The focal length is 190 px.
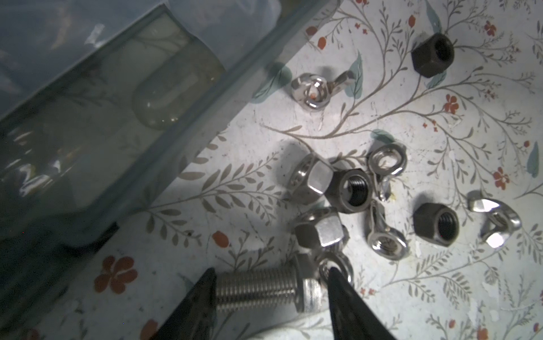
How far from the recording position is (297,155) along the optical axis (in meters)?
0.11

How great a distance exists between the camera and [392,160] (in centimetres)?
12.7

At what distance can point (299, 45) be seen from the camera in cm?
11.5

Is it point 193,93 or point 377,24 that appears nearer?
point 193,93

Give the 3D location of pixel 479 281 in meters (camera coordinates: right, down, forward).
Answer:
(0.158, 0.079, 0.144)

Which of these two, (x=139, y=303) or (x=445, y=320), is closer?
(x=139, y=303)

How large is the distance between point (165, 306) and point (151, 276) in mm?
15

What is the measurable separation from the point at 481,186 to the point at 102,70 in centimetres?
26.2

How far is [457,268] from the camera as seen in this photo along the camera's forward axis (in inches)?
5.48

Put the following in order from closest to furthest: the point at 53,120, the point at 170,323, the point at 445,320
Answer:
1. the point at 170,323
2. the point at 53,120
3. the point at 445,320

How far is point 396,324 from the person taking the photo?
12.2 cm

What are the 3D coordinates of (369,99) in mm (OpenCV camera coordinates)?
(67, -45, 130)

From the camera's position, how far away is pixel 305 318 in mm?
107

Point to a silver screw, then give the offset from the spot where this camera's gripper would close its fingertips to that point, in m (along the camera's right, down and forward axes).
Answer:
(258,287), offset (-0.006, 0.002, -0.005)

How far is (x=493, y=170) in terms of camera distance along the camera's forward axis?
0.16 meters

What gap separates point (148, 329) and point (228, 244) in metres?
0.05

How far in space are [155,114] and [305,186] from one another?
0.08m

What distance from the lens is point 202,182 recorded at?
0.323 ft
